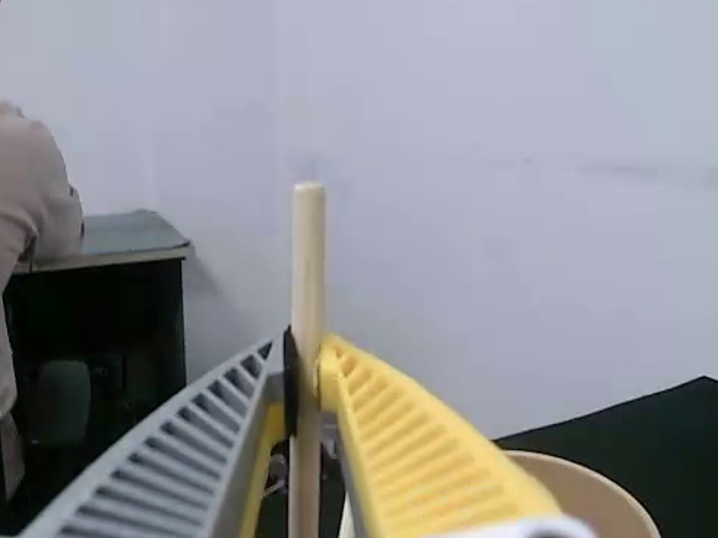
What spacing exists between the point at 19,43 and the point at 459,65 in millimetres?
927

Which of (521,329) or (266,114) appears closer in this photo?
(521,329)

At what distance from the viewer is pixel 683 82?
0.67m

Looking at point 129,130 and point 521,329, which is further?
point 129,130

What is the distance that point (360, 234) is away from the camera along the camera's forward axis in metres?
1.20

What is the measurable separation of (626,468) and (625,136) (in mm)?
350

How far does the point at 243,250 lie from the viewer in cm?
148.9

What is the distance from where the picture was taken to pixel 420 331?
1109mm

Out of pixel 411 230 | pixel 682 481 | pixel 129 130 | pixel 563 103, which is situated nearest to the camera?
pixel 682 481

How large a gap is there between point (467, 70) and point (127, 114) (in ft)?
2.66

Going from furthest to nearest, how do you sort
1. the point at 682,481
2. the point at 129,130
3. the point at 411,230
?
the point at 129,130, the point at 411,230, the point at 682,481

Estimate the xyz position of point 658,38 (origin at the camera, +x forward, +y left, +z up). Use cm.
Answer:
(68.2, -30.7, 23.6)

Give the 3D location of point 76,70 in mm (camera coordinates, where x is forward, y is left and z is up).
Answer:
(1350, 588, 412)

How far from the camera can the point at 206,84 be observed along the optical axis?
141.0 cm

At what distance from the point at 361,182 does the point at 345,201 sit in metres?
0.07

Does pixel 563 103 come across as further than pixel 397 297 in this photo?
No

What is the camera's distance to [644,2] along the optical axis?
0.69m

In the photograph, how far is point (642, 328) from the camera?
2.510 ft

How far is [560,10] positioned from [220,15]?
2.783 ft

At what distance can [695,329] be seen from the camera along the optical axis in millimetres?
715

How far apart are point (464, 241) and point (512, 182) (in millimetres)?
133

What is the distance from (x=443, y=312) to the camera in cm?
104.6

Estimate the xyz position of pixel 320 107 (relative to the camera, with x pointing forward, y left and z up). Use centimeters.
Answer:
(122.1, 7.1, 30.1)
